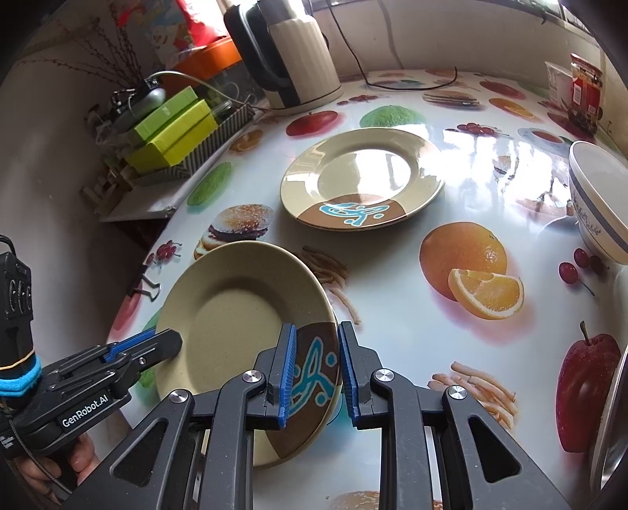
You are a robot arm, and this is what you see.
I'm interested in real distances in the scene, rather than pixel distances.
Prompt: How far is the spot at [476, 306] away from the spot at [358, 351]?
Response: About 8.6 cm.

Prompt: From the camera, how far is the spot at [299, 254]?
Response: About 19.0 cm.

Prompt: Give the depth of the spot at [358, 351] relative to the camera.
Response: About 9.5 cm.

Prompt: distance camera the spot at [407, 387]
Response: About 7.1 cm.

Prompt: How do the spot at [487, 179] and the spot at [146, 340] compare, which is closer to the camera?
Response: The spot at [146, 340].

Prompt: distance camera the spot at [476, 306]
Response: About 12.1 cm.

Prompt: depth from camera for the spot at [389, 308]
Response: About 14.2 cm.

Prompt: Work out how far the spot at [146, 340] is from the spot at [389, 308].
Response: About 16.3 cm.

